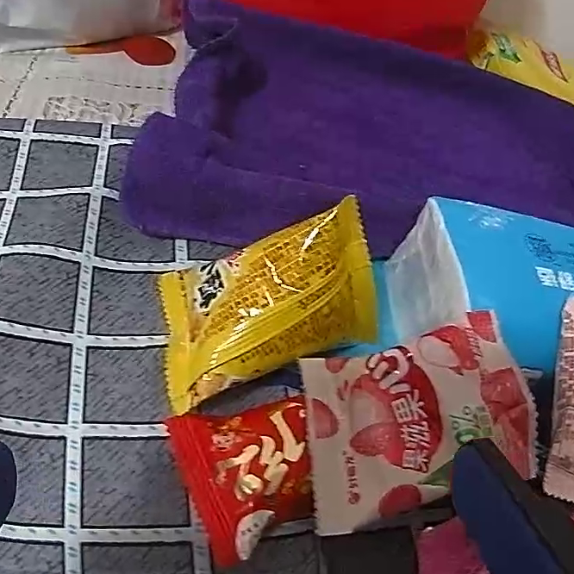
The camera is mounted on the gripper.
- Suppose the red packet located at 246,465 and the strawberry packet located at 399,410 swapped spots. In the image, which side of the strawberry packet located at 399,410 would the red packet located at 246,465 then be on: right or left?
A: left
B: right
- B
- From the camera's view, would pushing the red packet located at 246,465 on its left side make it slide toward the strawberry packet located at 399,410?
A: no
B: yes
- B
